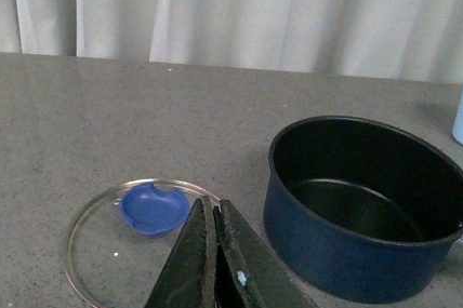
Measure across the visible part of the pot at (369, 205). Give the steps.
Physical span ≈ 16.8 cm
Opposite edges: (390, 125), (390, 302)
Apparent span = 302 - 125 = 177 px
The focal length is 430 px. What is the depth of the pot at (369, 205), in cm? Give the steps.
Distance = focal length · physical span / apparent span = 430 · 16.8 / 177 = 40.8 cm
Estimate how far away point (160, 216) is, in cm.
37.3
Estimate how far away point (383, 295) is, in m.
0.347
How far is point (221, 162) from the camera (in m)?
0.514
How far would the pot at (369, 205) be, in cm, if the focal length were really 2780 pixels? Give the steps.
Distance = focal length · physical span / apparent span = 2780 · 16.8 / 177 = 263.9 cm
